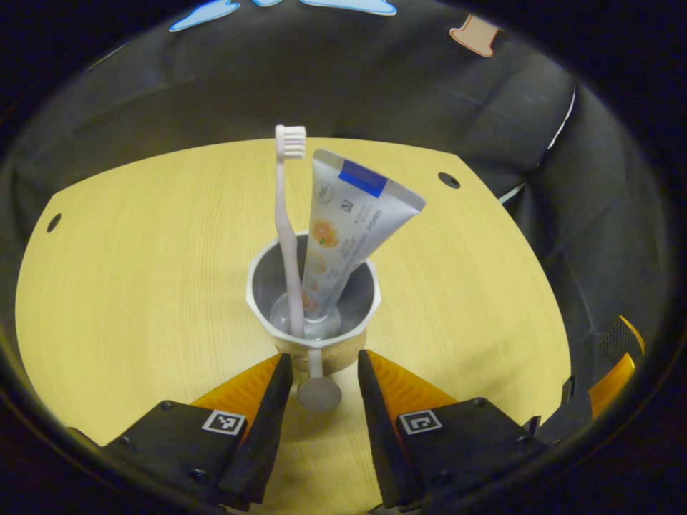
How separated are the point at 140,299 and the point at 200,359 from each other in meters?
0.122

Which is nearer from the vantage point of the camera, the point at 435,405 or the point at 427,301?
the point at 435,405

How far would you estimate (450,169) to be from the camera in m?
0.483

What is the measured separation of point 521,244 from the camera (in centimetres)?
40.0

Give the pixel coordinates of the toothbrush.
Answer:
(288,229)

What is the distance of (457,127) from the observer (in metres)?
0.423

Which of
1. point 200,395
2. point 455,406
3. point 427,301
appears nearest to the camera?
point 455,406

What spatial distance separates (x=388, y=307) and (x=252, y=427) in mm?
228

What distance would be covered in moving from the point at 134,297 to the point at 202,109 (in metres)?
0.400

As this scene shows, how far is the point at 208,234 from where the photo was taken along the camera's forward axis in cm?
26.6

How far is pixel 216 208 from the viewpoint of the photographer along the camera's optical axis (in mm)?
290

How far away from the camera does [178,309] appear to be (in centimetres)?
21.0

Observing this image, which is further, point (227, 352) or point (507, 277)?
point (507, 277)

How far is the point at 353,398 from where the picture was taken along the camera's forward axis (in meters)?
0.199

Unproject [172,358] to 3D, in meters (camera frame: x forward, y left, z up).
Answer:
(0.178, 0.188, -0.128)

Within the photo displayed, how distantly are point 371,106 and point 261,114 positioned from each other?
0.224 metres

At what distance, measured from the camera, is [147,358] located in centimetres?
16.5

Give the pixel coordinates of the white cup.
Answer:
(356, 311)

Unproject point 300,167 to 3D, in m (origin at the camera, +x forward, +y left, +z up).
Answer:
(0.364, 0.072, 0.179)

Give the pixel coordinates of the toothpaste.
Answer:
(348, 229)
